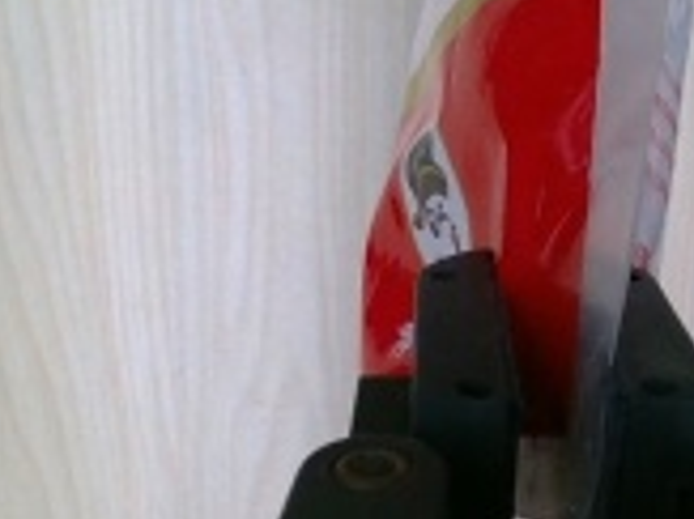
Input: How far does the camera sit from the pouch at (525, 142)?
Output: around 10.7 cm
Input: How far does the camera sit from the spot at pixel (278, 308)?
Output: around 38.5 cm
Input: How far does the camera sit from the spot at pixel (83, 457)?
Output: around 41.9 cm
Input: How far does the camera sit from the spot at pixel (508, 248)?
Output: around 11.3 cm
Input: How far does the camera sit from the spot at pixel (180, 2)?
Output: around 37.8 cm
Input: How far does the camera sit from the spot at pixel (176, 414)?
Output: around 40.4 cm
